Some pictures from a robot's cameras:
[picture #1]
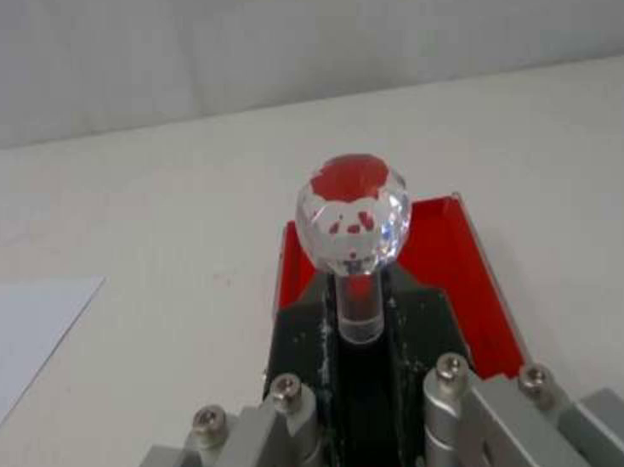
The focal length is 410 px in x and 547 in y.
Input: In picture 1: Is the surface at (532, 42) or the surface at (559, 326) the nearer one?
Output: the surface at (559, 326)
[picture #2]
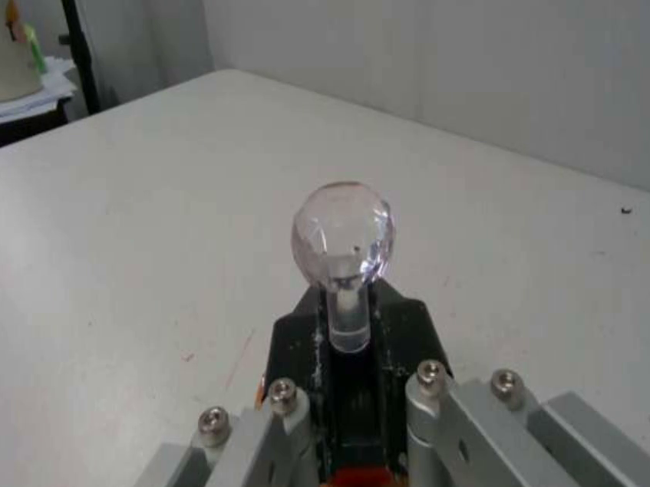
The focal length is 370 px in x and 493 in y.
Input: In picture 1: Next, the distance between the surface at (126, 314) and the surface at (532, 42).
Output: That's roughly 32.7 centimeters.
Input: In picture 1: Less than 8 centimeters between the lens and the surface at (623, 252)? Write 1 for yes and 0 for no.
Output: 0
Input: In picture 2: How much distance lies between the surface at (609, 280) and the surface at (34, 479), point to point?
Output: The distance is about 28.3 centimeters.
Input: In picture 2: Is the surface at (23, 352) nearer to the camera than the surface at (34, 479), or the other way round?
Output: The surface at (34, 479) is closest.
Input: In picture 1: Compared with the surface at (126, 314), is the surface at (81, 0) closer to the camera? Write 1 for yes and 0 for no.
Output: 0
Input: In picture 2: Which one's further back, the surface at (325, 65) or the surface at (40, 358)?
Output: The surface at (325, 65) lies farther out.
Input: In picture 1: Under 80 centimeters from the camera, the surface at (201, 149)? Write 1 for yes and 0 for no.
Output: 1
